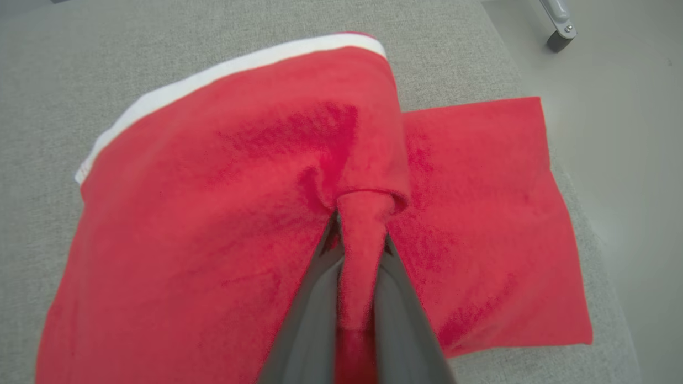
Seen from the camera, the surface at <121, 47> lies at a depth of 0.211 metres.
The distance from the surface at <208, 17> to the surface at <108, 78> is 0.091 metres.
Of the two, the surface at <108, 78> and the surface at <451, 173>, the one nearest the camera is the surface at <451, 173>.
When the surface at <432, 174> and the surface at <184, 27> are compared by distance to the camera, the closer is the surface at <432, 174>.
In the depth comparison of the surface at <208, 17> and the surface at <507, 169>, the closer one is the surface at <507, 169>.
